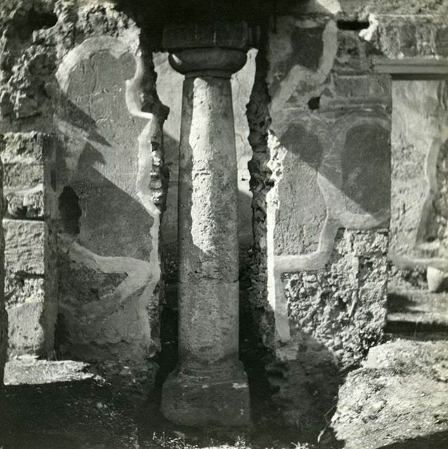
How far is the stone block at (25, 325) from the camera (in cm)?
346.7
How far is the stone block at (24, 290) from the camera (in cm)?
346.9
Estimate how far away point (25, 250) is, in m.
3.46
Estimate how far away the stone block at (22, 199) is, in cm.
344.5
